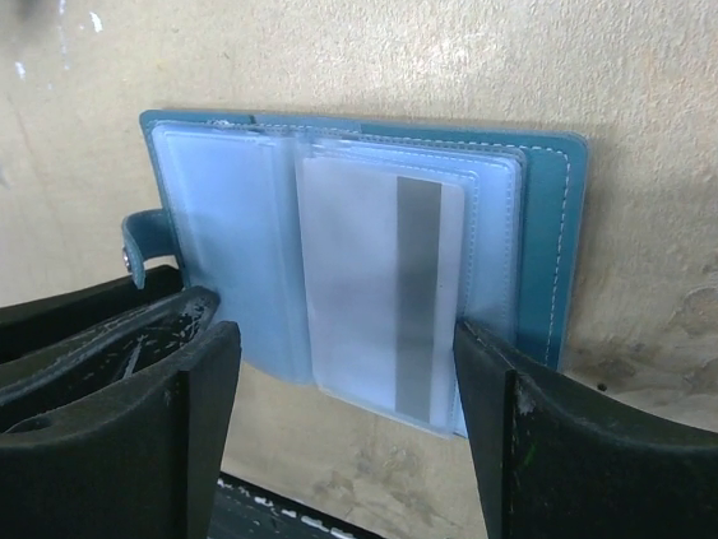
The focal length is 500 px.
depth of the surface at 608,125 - 11.4 centimetres
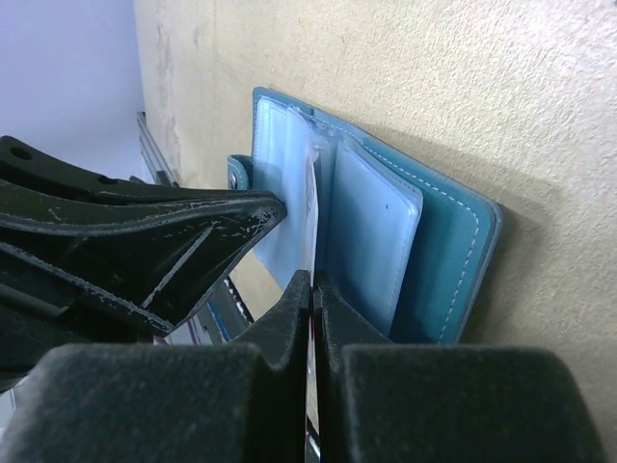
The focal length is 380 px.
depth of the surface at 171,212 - 16.1 centimetres
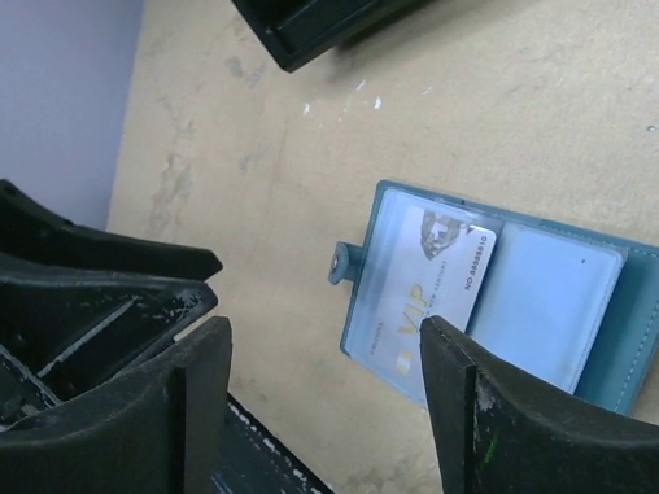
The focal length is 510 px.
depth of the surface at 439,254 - 24.2 centimetres
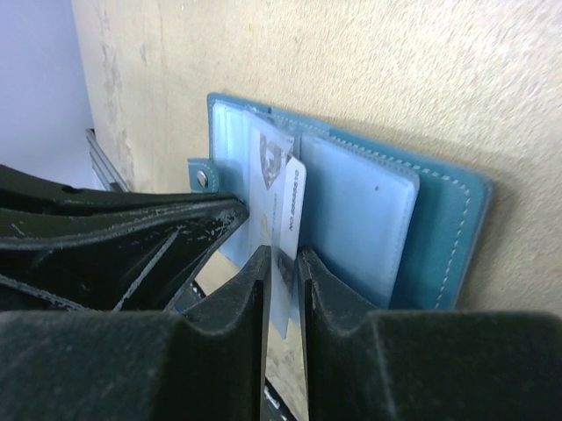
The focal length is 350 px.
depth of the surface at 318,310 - 8.0 centimetres
